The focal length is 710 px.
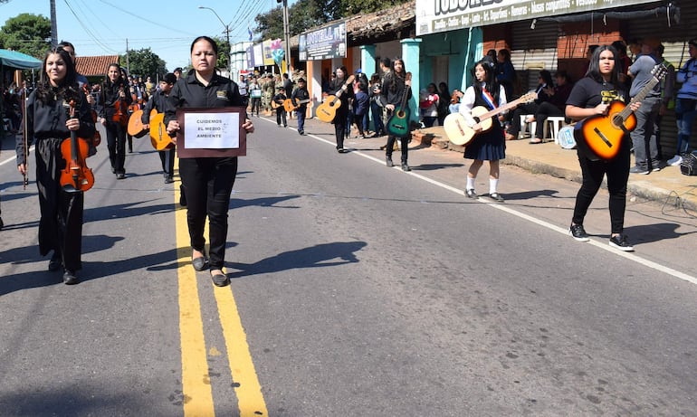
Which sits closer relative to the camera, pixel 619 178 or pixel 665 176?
pixel 619 178

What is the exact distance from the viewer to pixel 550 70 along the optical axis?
17359 millimetres

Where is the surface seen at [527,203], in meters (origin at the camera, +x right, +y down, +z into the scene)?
(2.38, -0.07, 9.45)

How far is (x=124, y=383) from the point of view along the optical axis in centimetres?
380

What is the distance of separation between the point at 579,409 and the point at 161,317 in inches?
109

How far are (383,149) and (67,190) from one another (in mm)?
11591

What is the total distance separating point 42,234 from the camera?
19.7 feet

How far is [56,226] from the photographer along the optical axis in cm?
575

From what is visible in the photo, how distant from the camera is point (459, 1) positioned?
18.5 metres

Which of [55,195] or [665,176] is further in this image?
[665,176]

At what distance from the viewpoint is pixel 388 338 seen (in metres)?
4.44

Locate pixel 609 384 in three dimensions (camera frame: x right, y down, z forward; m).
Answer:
(1.41, 0.95, 3.82)

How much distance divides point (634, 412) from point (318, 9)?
66.6 m

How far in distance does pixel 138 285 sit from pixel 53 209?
93 cm

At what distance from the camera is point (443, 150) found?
648 inches

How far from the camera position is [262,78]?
3619cm

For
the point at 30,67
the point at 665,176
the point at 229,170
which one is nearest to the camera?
the point at 229,170

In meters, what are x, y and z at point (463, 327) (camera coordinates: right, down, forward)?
(0.75, 0.79, 4.66)

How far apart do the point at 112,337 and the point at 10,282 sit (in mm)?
1820

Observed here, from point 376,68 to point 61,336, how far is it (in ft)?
80.7

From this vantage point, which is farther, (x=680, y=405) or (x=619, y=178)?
(x=619, y=178)

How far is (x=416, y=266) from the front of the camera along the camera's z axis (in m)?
6.19

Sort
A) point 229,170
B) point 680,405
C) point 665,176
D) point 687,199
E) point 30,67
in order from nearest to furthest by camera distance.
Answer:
point 680,405, point 229,170, point 687,199, point 665,176, point 30,67
